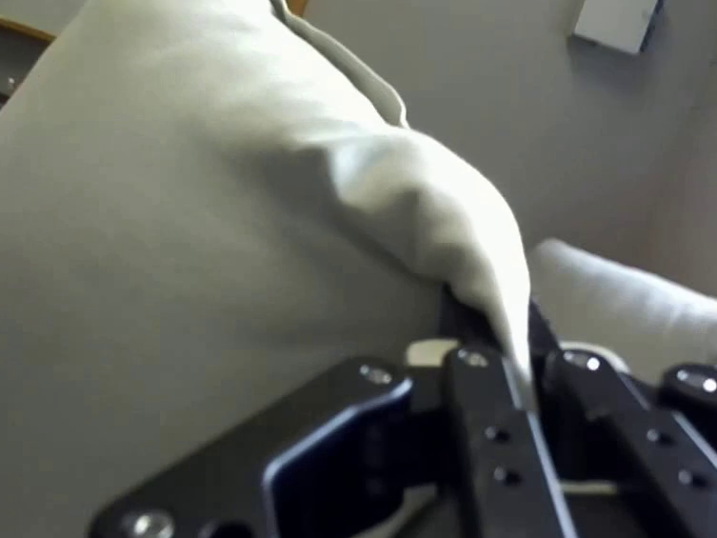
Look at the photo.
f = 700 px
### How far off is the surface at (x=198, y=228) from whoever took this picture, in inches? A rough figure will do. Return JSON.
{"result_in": 6}

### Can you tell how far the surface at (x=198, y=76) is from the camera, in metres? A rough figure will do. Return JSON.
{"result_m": 0.16}

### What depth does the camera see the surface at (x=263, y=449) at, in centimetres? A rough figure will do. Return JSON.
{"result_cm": 10}

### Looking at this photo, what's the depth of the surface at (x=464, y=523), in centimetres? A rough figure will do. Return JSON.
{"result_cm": 8}

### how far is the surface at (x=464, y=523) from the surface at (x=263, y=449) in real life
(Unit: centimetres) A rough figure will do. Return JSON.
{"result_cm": 3}

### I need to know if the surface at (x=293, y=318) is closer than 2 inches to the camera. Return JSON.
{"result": false}

